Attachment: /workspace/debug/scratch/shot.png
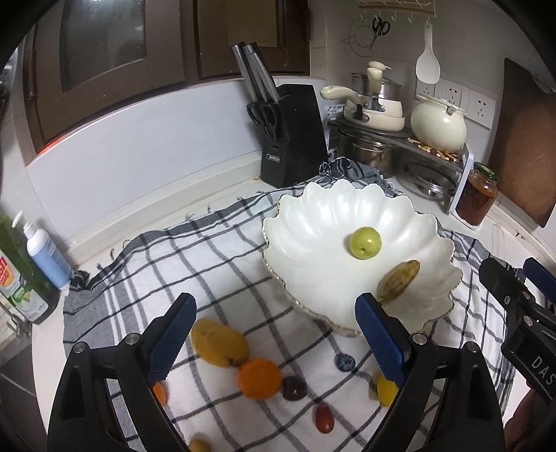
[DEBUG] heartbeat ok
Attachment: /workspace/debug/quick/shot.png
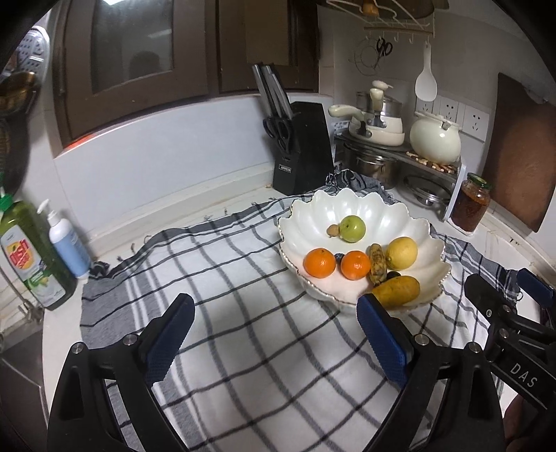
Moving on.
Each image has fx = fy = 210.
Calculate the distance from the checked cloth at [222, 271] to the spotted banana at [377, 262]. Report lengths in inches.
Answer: Estimated: 9.8 inches.
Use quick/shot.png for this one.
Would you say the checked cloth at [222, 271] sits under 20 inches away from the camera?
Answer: yep
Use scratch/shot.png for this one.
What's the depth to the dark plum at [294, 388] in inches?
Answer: Estimated at 6.8 inches.
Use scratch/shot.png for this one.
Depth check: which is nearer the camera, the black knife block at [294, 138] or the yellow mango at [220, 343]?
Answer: The yellow mango, it seems.
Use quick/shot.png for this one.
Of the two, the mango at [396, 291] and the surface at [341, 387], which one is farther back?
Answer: The mango at [396, 291] is the more distant one.
